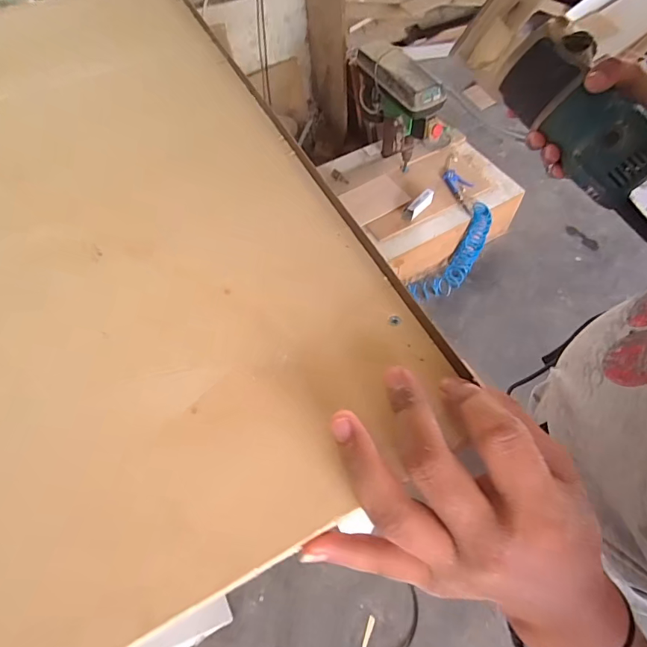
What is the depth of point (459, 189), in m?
1.577
